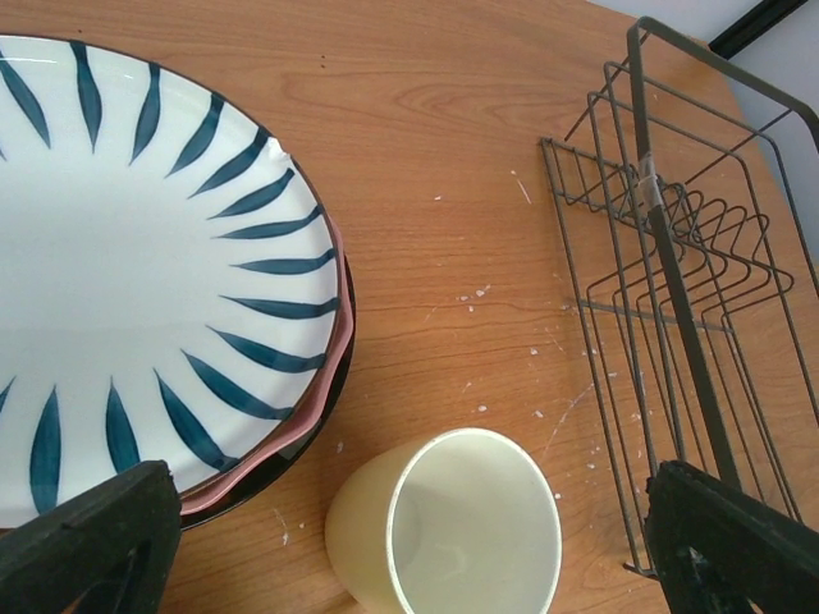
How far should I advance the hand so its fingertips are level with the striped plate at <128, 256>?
123mm
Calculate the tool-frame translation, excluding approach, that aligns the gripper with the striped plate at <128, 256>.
Left 118mm / up 5mm
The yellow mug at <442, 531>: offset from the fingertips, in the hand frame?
Right 17mm / down 150mm / forward 122mm
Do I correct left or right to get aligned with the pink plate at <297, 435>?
Left
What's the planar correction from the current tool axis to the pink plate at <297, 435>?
Left 47mm / down 62mm
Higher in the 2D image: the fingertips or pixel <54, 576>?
The fingertips
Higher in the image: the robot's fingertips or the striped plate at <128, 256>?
The striped plate at <128, 256>
